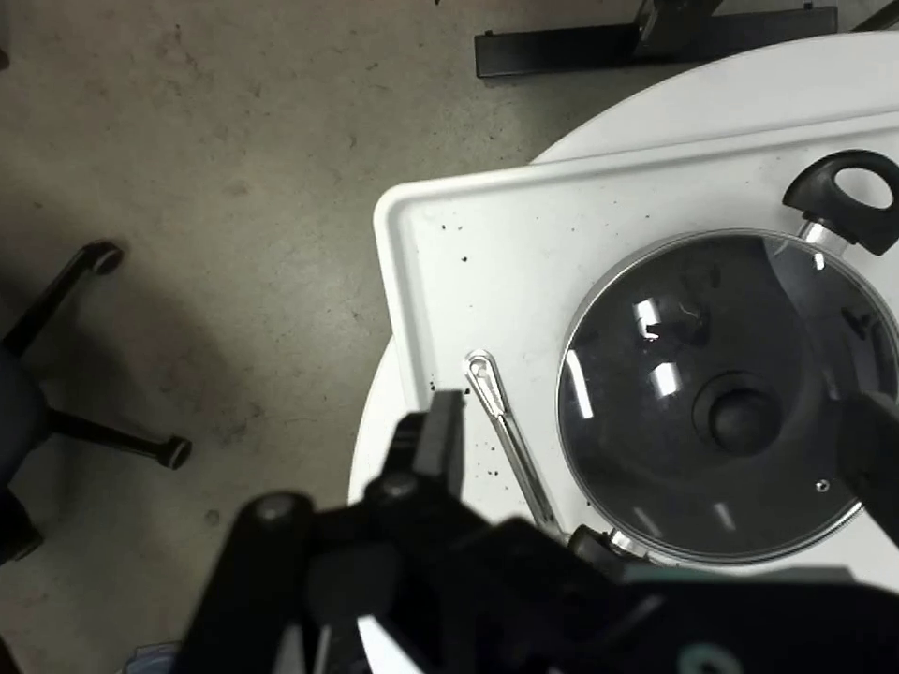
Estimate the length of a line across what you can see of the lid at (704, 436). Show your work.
Real size ≈ 25.4 cm
Edge pixels: (648, 545), (804, 244)
Apparent size = √((804 - 648)² + (545 - 244)²) = 339 px
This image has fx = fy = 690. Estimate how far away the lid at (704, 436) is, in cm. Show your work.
Depth = focal length · real size / apparent size = 690 · 25.4 / 339 = 51.7 cm
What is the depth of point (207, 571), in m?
1.663
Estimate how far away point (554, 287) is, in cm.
61.7
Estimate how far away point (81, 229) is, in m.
1.511
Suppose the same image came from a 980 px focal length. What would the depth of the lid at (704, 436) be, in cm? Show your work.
Depth = focal length · real size / apparent size = 980 · 25.4 / 339 = 73.4 cm
